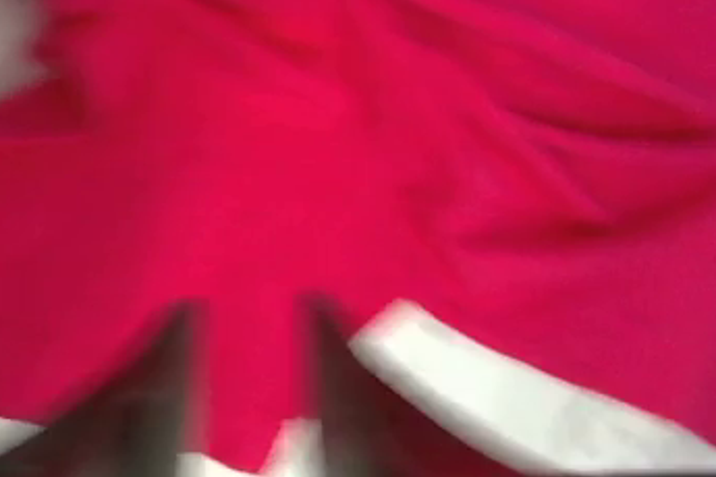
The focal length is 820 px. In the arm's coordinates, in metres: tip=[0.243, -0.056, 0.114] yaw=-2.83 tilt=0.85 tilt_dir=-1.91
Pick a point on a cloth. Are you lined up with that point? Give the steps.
Cloth: at (480, 19)
Where the gripper would land, going straight down: (42, 210)
Offset right in the image ~ 0.161 m
Offset up in the image ~ 0.052 m
Image right, in the arm's axes = (cos(yaw), sin(yaw)) = (cos(-2.83), sin(-2.83)) = (-0.952, -0.307)
Image up, in the arm's axes = (-sin(yaw), cos(yaw)) = (0.307, -0.952)
Move = offset right * image right + offset up * image up = 0.161 * (-0.952, -0.307) + 0.052 * (0.307, -0.952) = (-0.137, -0.099) m
Goal = tip + move = (0.243, -0.056) + (-0.137, -0.099) = (0.106, -0.155) m
Distance to move = sqrt((-0.137)**2 + (-0.099)**2) = 0.169 m
Lined up (within 0.02 m)? 0.169 >= 0.02, so no
